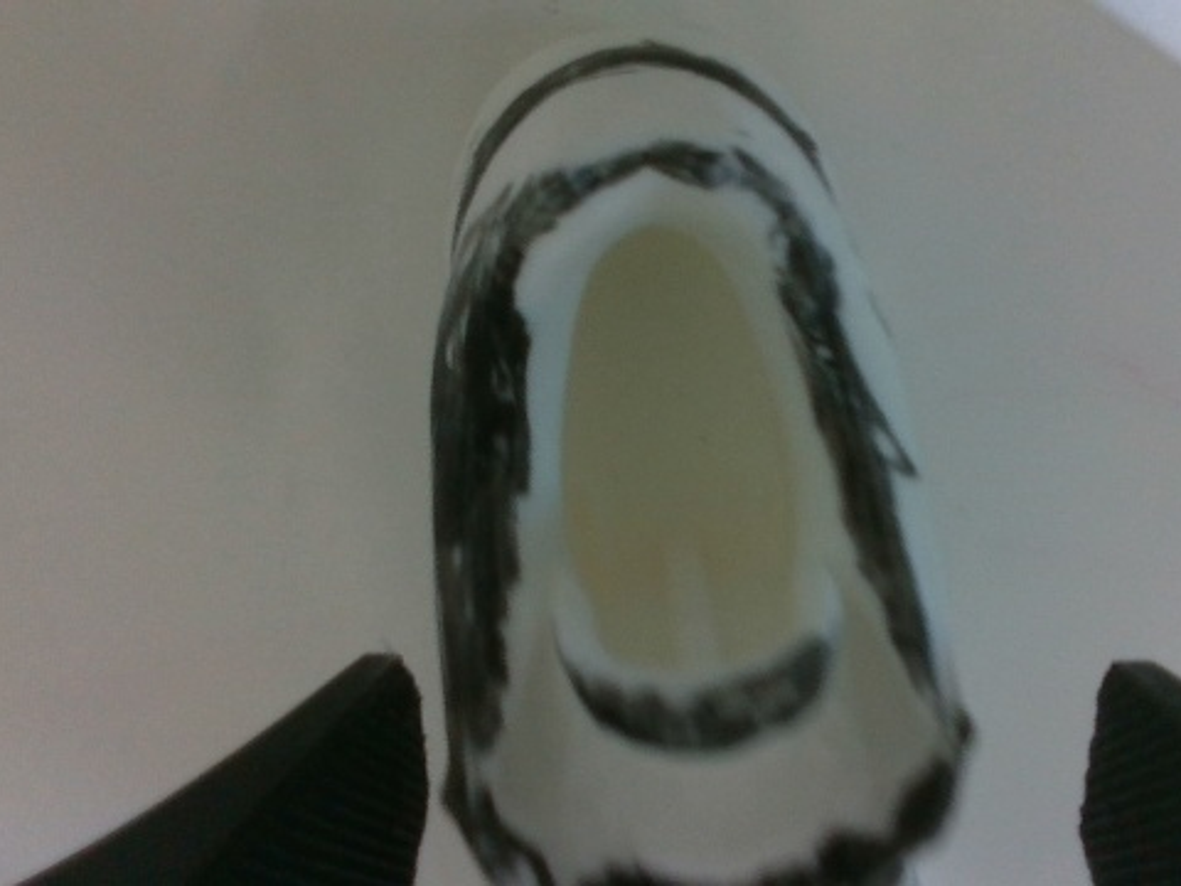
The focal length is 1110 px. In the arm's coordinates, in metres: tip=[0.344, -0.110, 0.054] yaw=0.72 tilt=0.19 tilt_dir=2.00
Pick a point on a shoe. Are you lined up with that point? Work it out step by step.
Shoe: pixel (687, 468)
Spot straight below the gripper: (750, 748)
Offset right in the image ≈ -0.004 m
Offset up in the image ≈ 0.022 m
Image right, in the arm's axes = (cos(yaw), sin(yaw)) = (cos(0.72), sin(0.72)) = (0.752, 0.659)
Image up, in the arm's axes = (-sin(yaw), cos(yaw)) = (-0.659, 0.752)
Move = offset right * image right + offset up * image up = -0.004 * (0.752, 0.659) + 0.022 * (-0.659, 0.752) = (-0.018, 0.014) m
Goal = tip + move = (0.344, -0.110) + (-0.018, 0.014) = (0.326, -0.096) m
Distance to move = sqrt((-0.018)^2 + 0.014^2) = 0.023 m
Lined up (within 0.02 m)? 0.023 >= 0.02, so no
